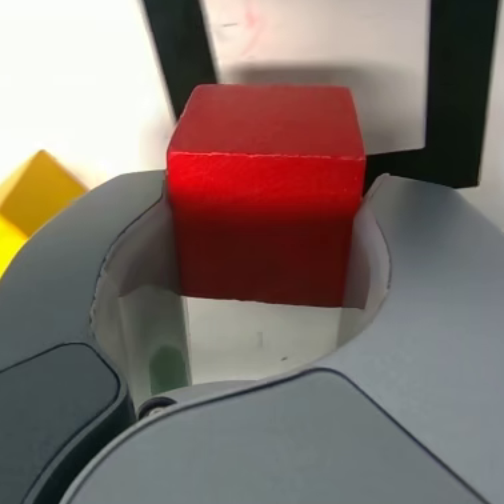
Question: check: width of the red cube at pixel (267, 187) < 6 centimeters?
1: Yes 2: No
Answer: 1

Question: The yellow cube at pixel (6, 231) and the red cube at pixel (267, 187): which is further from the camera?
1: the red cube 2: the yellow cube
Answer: 2

